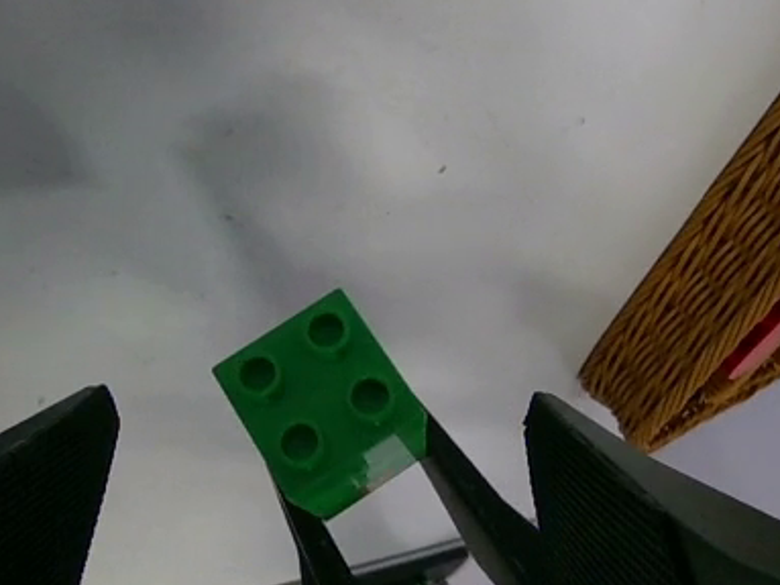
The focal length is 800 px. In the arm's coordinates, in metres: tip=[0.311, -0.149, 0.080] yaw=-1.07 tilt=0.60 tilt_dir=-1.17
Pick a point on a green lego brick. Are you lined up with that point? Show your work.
Green lego brick: pixel (335, 420)
Where the gripper would land, going straight down: (315, 397)
Error right in the image ≈ 0.001 m
Error up in the image ≈ -0.002 m
Image right, in the arm's axes = (cos(yaw), sin(yaw)) = (cos(-1.07), sin(-1.07)) = (0.480, -0.877)
Image up, in the arm's axes = (-sin(yaw), cos(yaw)) = (0.877, 0.480)
Move = error right × image right + error up × image up = 0.001 × (0.480, -0.877) + (-0.002) × (0.877, 0.480) = (-0.001, -0.002) m
Goal = tip + move = (0.311, -0.149) + (-0.001, -0.002) = (0.310, -0.151) m
Distance to move = √((-0.001)² + (-0.002)²) = 0.002 m
Lined up (within 0.02 m)? 0.002 < 0.02, so yes
